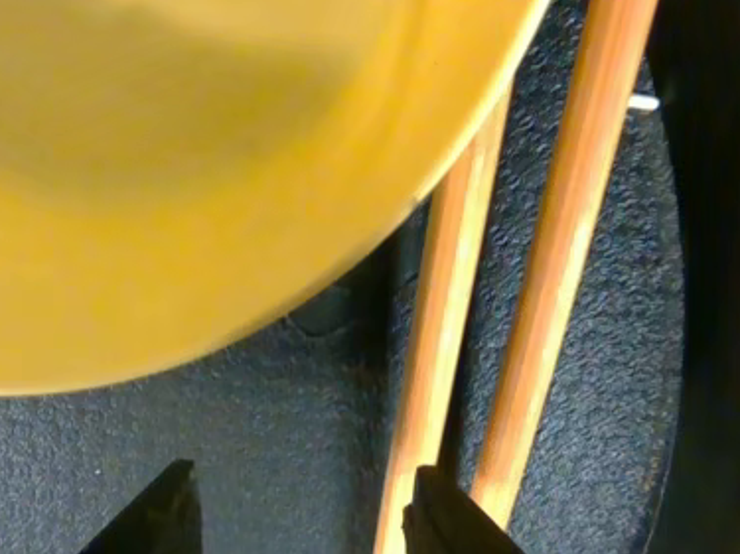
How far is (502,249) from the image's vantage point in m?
0.116

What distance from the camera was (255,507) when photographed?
0.129 meters

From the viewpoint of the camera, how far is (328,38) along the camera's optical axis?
0.097m

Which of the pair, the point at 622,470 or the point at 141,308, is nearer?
the point at 141,308

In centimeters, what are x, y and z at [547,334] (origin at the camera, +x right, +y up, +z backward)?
(2.7, -0.9, -10.3)

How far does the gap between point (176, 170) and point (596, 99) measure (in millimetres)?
61

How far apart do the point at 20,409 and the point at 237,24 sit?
0.086 meters

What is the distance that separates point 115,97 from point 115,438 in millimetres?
67

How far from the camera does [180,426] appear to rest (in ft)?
0.407

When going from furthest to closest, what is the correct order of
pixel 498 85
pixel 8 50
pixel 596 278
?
pixel 596 278
pixel 8 50
pixel 498 85

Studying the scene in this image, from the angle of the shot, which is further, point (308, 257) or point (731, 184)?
point (731, 184)

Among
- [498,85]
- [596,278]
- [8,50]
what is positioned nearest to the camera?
[498,85]

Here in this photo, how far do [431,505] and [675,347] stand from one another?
0.064 meters

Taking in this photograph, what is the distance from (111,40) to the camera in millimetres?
99

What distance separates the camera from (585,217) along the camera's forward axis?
9.6cm

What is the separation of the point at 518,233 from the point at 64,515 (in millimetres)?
108

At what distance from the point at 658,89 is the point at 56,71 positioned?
0.323 ft

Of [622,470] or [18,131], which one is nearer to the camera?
[18,131]

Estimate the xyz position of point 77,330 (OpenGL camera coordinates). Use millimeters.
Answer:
(-34, -6, -72)

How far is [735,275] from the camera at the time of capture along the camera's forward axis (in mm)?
112

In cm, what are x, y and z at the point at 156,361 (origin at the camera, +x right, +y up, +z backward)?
(-2.3, -0.9, -6.6)

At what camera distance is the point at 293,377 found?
0.400ft

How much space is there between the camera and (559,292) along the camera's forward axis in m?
0.101
